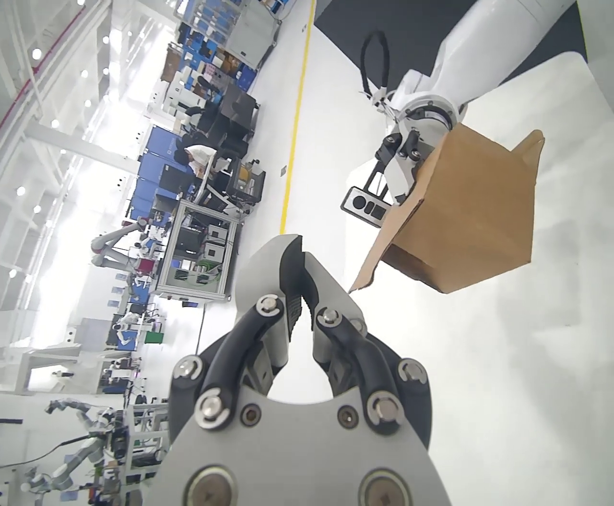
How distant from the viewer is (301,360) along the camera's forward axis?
1740 millimetres

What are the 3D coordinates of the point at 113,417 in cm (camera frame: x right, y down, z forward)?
(-275.3, 239.7, 316.0)

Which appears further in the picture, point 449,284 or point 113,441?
point 113,441

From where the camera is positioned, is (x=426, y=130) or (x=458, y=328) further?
(x=458, y=328)

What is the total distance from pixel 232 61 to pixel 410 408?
27.526 feet

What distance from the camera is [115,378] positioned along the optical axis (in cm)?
712.5

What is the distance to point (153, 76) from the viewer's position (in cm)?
625.9

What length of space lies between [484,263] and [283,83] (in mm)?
4389

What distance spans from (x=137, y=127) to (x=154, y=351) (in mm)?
6674

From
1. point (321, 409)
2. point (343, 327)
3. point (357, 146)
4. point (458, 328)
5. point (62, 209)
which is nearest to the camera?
point (321, 409)

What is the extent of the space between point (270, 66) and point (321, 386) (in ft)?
18.325

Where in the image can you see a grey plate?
(297, 431)

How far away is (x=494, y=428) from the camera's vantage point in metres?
0.350

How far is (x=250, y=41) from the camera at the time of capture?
4.599 meters

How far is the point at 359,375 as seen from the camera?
2.68 inches

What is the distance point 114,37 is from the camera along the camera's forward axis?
542.8 centimetres

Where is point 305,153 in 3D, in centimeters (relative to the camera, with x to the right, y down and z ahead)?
(6.9, -109.1, 243.7)

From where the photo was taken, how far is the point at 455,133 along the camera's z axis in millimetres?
177
